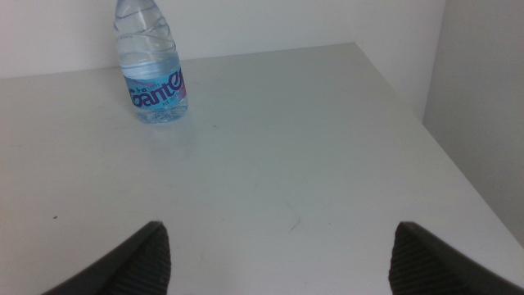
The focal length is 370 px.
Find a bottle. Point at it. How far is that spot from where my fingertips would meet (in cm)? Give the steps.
Where the fingertips would meet: pixel (279, 249), depth ≈ 11.9 cm
Bottle: pixel (146, 48), depth ≈ 40.9 cm
Ahead = object depth - fingertip depth = 40.9 - 11.9 = 29.0 cm
Right of the fingertips ≈ -12.9 cm
Down from the fingertips ≈ -14.3 cm
Total distance = sqrt(ahead^2 + right^2 + down^2) = sqrt(29.0^2 + (-12.9)^2 + (-14.3)^2) = 34.8 cm
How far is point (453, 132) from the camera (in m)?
0.67
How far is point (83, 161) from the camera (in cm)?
40.5
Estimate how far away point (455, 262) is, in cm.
8.8
